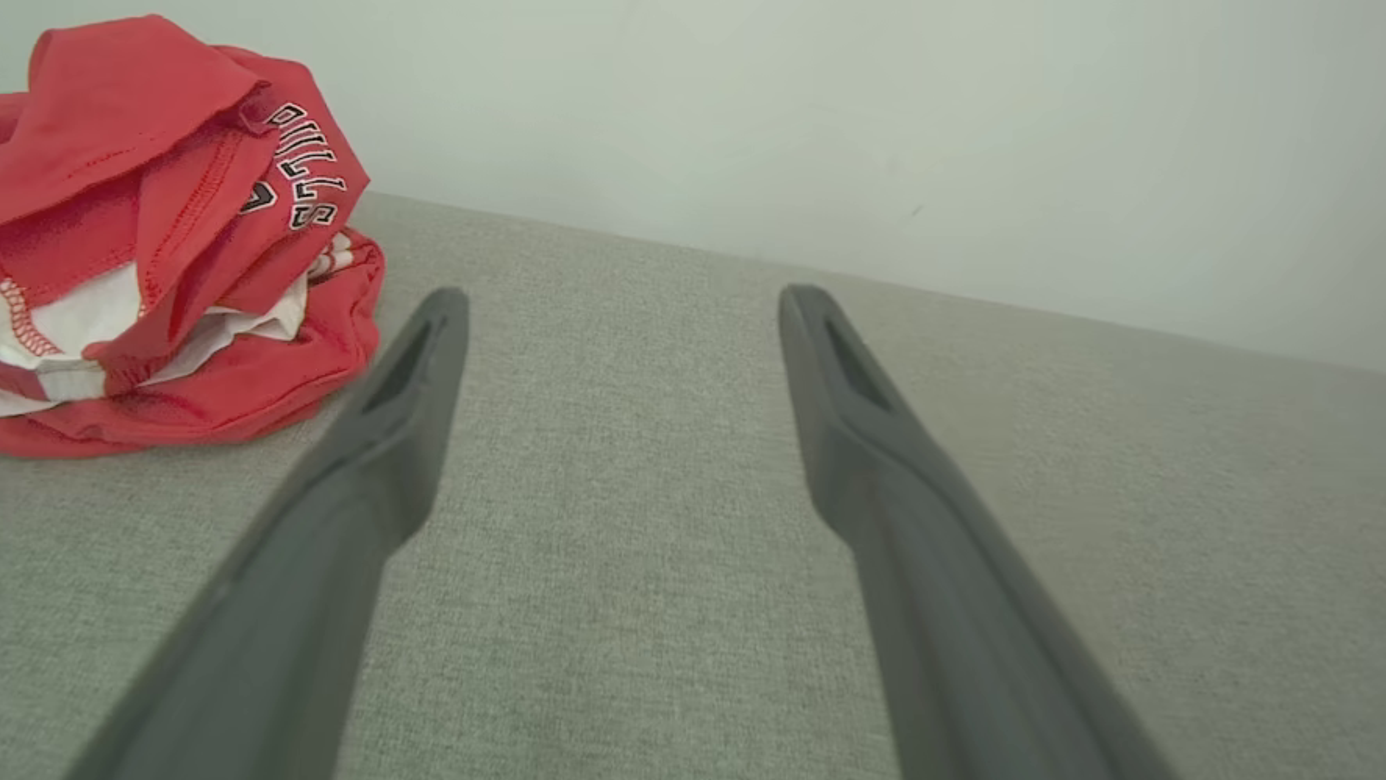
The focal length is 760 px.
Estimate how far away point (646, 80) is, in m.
0.594
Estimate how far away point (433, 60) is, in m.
0.590
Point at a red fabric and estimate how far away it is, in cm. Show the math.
Pixel: (157, 164)
Opposite edges: (74, 29), (119, 450)
Span in the image = √((119 − 74)² + (450 − 29)²) = 423 px
True span ≈ 15.1 cm
Distance from the camera = focal length × true span ÷ span in the image = 760 × 15.1 ÷ 423 = 27.1 cm
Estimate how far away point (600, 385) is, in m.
0.329
